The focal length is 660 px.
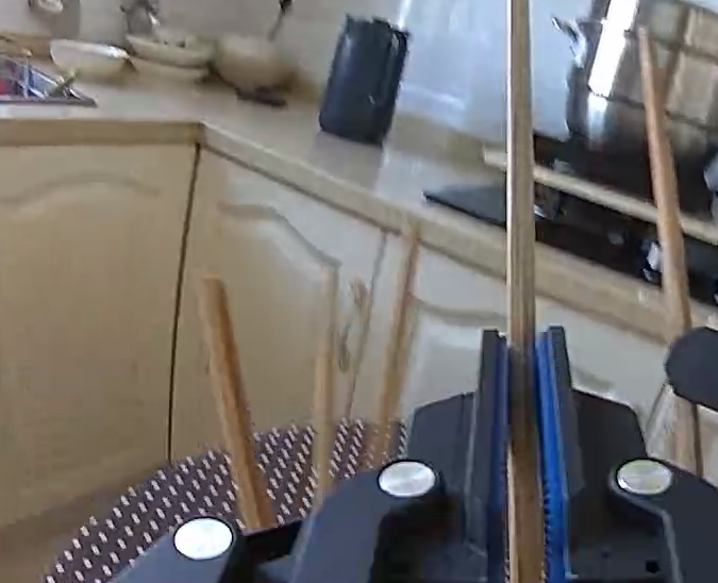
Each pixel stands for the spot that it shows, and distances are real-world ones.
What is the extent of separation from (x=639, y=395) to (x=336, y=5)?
1.275m

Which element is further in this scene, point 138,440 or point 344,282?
point 138,440

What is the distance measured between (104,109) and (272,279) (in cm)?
37.9

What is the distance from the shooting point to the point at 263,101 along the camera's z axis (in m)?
1.403

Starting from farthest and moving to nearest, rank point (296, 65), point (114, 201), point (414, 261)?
point (296, 65), point (114, 201), point (414, 261)

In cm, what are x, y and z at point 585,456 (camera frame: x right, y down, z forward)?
(3.0, 2.4, 8.5)

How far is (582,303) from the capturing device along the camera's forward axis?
2.370ft

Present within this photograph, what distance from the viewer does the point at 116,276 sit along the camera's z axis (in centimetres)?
102.8

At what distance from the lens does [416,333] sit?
0.870 meters

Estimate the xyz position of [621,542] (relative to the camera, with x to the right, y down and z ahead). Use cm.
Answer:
(3.0, 3.2, 7.2)

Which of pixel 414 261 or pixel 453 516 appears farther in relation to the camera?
pixel 414 261

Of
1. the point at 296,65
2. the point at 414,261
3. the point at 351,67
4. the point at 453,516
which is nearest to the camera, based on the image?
the point at 453,516

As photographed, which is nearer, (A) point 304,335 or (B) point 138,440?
(A) point 304,335

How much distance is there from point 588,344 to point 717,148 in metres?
0.390

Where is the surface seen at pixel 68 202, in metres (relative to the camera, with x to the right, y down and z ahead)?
(-0.438, -0.113, 0.906)

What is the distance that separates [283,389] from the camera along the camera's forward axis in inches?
41.06

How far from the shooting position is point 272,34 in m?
1.706

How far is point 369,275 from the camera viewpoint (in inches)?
35.19

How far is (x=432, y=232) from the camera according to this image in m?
0.824

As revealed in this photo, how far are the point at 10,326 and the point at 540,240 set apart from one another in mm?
780

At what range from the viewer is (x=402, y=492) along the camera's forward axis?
0.081 m

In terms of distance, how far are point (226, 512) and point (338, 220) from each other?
567 millimetres

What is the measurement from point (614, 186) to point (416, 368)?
1.217ft
